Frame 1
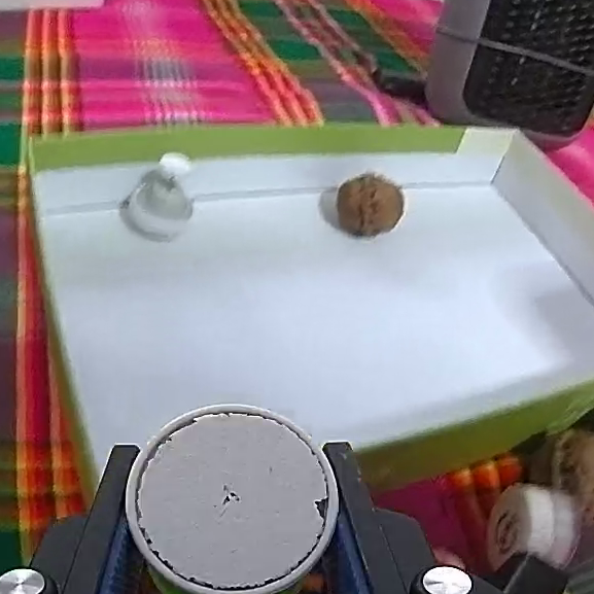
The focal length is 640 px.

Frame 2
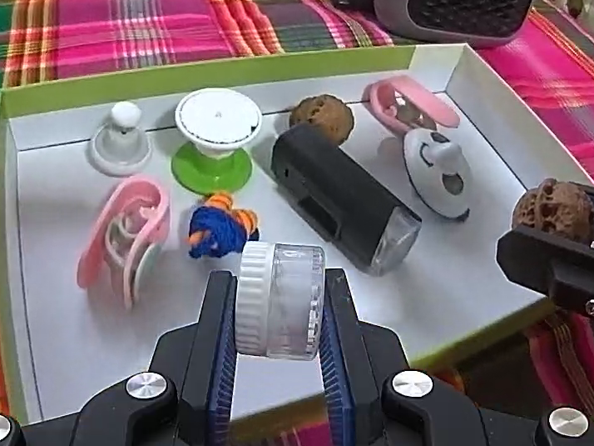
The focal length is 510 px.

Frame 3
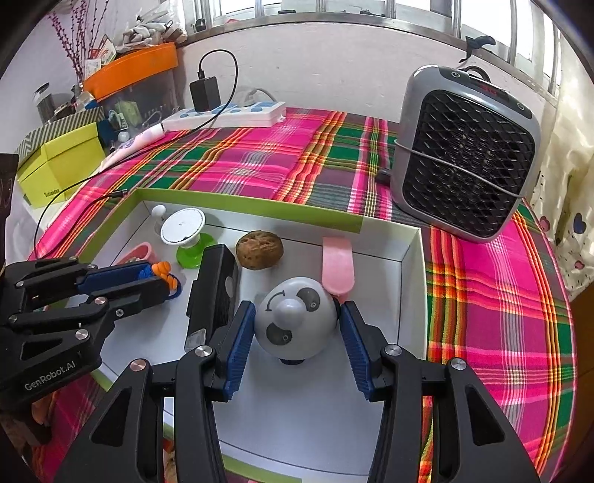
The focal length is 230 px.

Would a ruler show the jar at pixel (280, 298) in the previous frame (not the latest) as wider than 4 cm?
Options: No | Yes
No
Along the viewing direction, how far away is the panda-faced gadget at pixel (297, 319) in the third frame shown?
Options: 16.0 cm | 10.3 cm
10.3 cm
